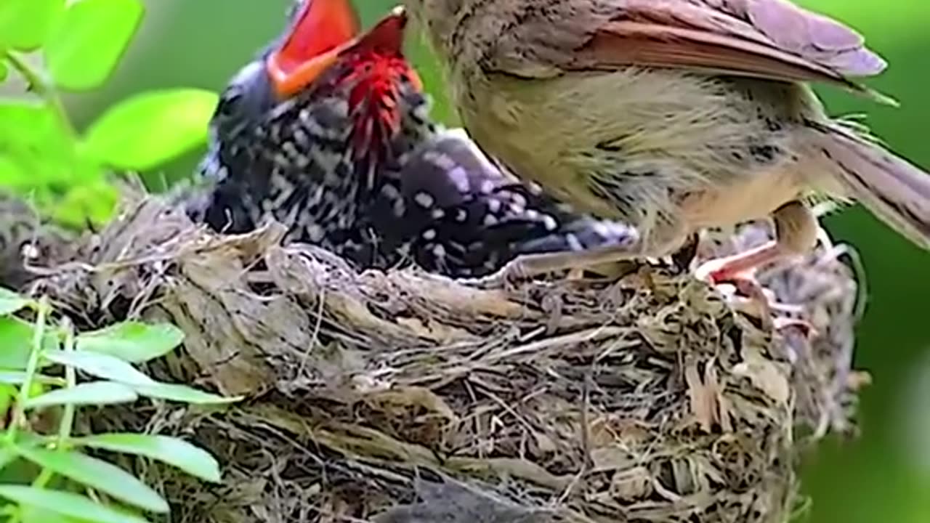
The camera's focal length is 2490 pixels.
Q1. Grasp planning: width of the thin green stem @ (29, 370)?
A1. 0.1 cm

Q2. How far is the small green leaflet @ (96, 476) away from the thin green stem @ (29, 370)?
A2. 2.4 cm

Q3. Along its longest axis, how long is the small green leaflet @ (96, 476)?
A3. 2.2 cm

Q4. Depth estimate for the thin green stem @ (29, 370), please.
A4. 35.3 cm

